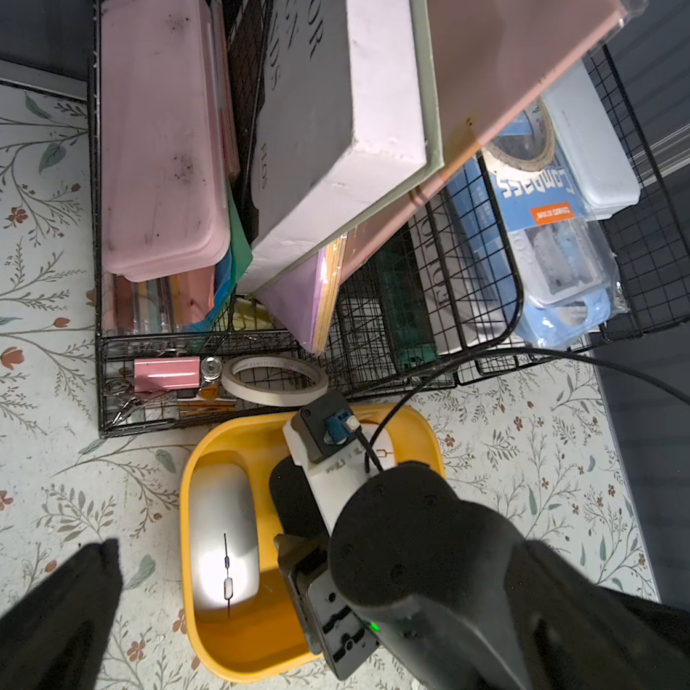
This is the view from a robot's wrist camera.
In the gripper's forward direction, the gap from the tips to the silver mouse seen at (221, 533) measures 15.7 centimeters.
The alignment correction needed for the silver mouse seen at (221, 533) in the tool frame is 6.5 centimeters to the left and 19.1 centimeters down.
